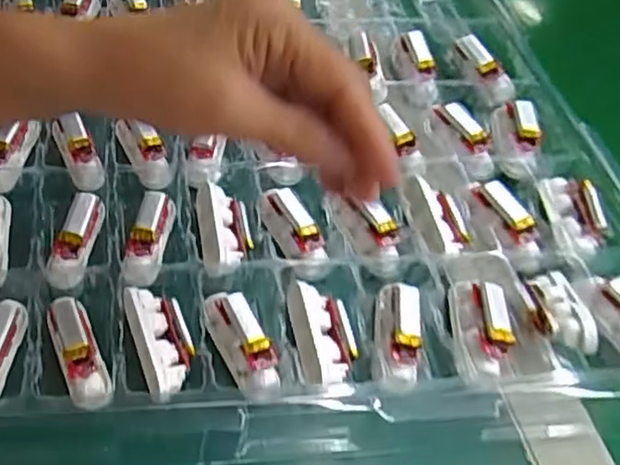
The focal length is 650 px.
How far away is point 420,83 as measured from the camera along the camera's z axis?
48.5cm

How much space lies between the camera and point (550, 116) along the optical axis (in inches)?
19.56

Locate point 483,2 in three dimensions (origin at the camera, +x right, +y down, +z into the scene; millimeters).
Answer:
(144, -202, 608)

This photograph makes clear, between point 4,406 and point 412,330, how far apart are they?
0.21 metres

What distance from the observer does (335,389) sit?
33.0 cm

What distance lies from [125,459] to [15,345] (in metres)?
0.08

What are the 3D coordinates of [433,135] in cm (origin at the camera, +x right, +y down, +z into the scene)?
(7.9, -6.7, 47.4)

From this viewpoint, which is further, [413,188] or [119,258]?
[413,188]

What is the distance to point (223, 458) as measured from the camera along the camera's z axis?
32.1 cm

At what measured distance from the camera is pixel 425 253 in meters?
0.40

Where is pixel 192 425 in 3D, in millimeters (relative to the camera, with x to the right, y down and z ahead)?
(-55, 88, 300)

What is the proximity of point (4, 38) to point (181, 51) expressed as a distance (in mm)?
81

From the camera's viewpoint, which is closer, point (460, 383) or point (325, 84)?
point (325, 84)

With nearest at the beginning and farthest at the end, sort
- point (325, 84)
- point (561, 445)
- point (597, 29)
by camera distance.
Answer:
point (325, 84) → point (561, 445) → point (597, 29)

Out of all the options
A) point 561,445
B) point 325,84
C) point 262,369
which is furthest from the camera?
point 561,445

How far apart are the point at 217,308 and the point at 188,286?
0.02 m

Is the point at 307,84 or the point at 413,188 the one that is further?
the point at 413,188

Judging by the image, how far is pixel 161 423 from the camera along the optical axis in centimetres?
29.8

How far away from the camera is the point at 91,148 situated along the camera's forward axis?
385 mm

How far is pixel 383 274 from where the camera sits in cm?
39.5

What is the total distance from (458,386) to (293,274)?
3.77 inches

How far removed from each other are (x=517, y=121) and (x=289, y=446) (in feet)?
0.90

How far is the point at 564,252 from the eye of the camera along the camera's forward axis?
1.370 feet
